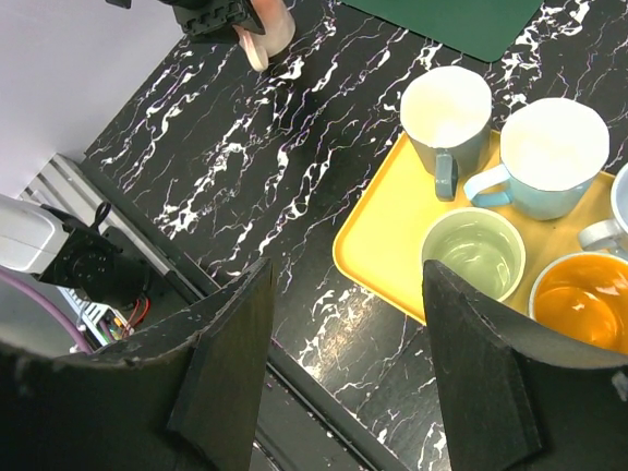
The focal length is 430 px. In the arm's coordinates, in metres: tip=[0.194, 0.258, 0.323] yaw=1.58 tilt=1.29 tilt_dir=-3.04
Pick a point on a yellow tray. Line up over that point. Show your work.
Yellow tray: at (376, 246)
Going straight down, the gripper lands at: (451, 350)
Offset right in the picture ≈ -0.070 m
Offset up in the picture ≈ 0.113 m
Picture right, in the arm's axes = (cos(yaw), sin(yaw)) = (cos(1.58), sin(1.58)) = (-0.009, 1.000)
Picture up, in the arm's axes = (-sin(yaw), cos(yaw)) = (-1.000, -0.009)
Move = offset right × picture right + offset up × picture up = -0.070 × (-0.009, 1.000) + 0.113 × (-1.000, -0.009) = (-0.112, -0.071) m
Target = tip + move = (0.194, 0.258) + (-0.112, -0.071) = (0.082, 0.187) m
Distance to move = √((-0.112)² + (-0.071)²) = 0.133 m
Lined up before the move (within 0.02 m)? 0.133 ≥ 0.02, so no
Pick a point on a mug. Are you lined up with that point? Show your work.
Mug: at (556, 141)
Going straight down, the gripper lands at: (451, 350)
Offset right in the picture ≈ 0.111 m
Offset up in the picture ≈ 0.147 m
Picture right, in the arm's axes = (cos(yaw), sin(yaw)) = (cos(1.58), sin(1.58)) = (-0.009, 1.000)
Picture up, in the arm's axes = (-sin(yaw), cos(yaw)) = (-1.000, -0.009)
Move = offset right × picture right + offset up × picture up = 0.111 × (-0.009, 1.000) + 0.147 × (-1.000, -0.009) = (-0.148, 0.110) m
Target = tip + move = (0.194, 0.258) + (-0.148, 0.110) = (0.046, 0.368) m
Distance to move = √((-0.148)² + 0.110²) = 0.184 m
Lined up (within 0.02 m)? 0.184 ≥ 0.02, so no
